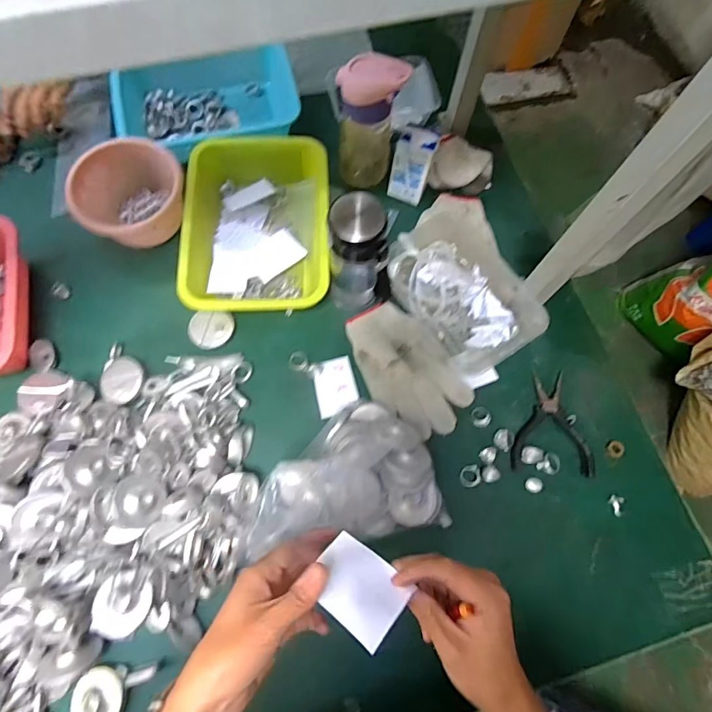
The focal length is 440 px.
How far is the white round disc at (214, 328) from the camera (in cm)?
59.8
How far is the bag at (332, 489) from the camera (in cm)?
52.7
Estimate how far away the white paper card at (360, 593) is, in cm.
30.7
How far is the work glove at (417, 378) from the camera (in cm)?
59.4
